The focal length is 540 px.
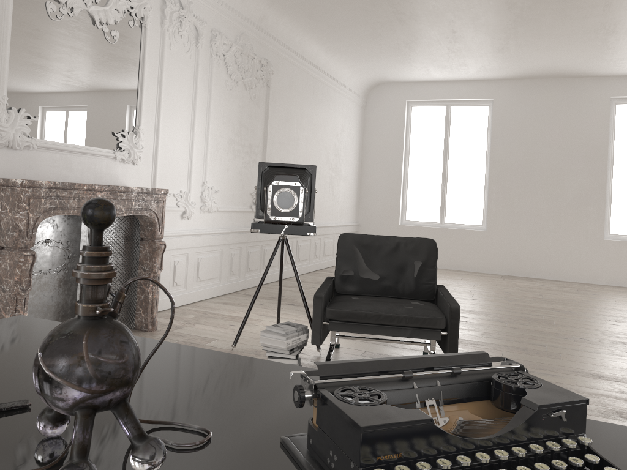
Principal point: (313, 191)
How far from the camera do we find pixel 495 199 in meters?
10.6

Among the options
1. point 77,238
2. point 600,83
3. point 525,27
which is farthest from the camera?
point 600,83

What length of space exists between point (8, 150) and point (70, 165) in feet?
1.85

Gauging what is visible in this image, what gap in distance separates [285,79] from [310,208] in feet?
12.2

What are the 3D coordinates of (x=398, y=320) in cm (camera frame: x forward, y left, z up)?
(355, -56, -85)

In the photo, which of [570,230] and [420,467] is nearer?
[420,467]

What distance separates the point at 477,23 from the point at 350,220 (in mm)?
4887

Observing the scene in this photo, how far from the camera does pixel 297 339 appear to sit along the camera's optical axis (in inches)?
140

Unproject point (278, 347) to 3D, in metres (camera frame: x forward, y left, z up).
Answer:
(3.48, 0.22, -1.01)

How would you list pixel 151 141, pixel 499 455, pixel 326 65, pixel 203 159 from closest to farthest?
pixel 499 455 → pixel 151 141 → pixel 203 159 → pixel 326 65

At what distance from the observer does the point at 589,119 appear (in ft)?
33.0

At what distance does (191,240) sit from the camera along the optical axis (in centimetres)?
592

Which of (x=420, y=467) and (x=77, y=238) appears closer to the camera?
(x=420, y=467)

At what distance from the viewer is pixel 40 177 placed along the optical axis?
410 centimetres

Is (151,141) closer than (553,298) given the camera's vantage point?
Yes

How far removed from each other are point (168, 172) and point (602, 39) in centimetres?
650

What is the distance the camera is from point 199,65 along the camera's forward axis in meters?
5.95

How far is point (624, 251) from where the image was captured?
9.76 m

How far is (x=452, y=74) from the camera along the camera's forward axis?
34.5ft

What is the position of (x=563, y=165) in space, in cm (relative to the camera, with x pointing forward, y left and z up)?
(1019, -471, 49)

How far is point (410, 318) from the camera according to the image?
3.54m

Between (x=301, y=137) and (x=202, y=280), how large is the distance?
3247 millimetres

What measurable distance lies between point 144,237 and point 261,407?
4112 millimetres
